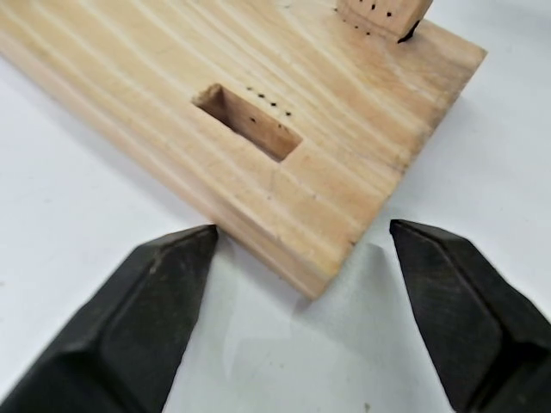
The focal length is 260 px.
<question>Camera-to-point at (193, 22) range? Tell me briefly.</question>
<answer>Roughly 10.7cm.</answer>
<question>Please report the distance between the lens and the point at (503, 280). Answer in a sentence.</question>
<answer>The point at (503, 280) sits about 5.8cm away.</answer>
<question>How far apart are the point at (405, 74) and the point at (503, 280) in real space, point to point? Answer in a sentence.</question>
<answer>They're about 8.6cm apart.</answer>
<question>From this vantage point, how far off is the point at (251, 37)? Tell me briefly.</question>
<answer>Looks like 10.2cm.</answer>
<question>Give me the direct distance from the point at (355, 14) to the point at (232, 305). Answer in a sentence.</question>
<answer>I get 13.8cm.</answer>
<question>What's the distance to the point at (232, 305) from the camera position? Tell me briefly.</question>
<answer>Around 9.0cm.</answer>
<question>Given 20cm, is the point at (355, 14) nearer the camera than that? Reply YES or NO.</question>
<answer>YES</answer>
<question>For the log: distance between the point at (193, 22) and the point at (251, 37)? Tell me briefly.</question>
<answer>2.7cm</answer>
